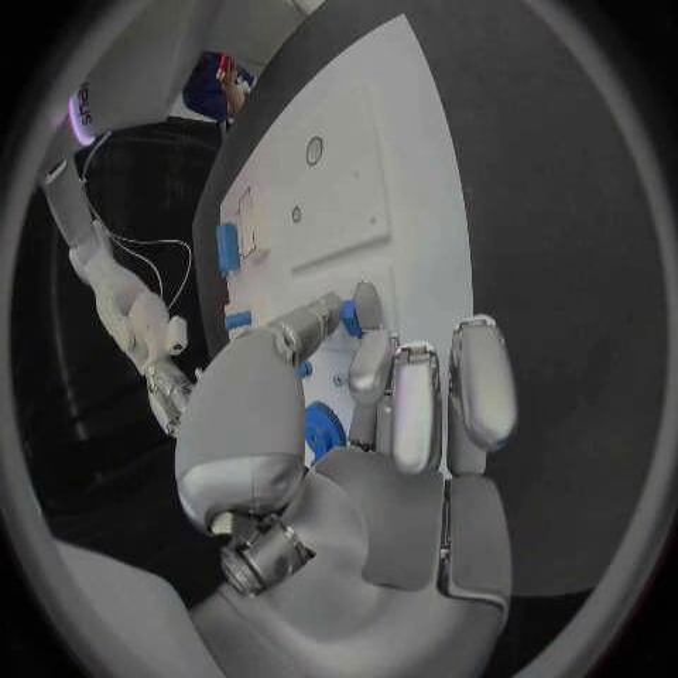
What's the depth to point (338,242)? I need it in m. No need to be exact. ~0.14m
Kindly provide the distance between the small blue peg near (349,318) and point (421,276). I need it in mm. ~54mm
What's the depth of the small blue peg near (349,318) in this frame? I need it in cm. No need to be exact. ~13cm
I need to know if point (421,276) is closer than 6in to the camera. yes
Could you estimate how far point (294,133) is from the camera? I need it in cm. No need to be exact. ~15cm
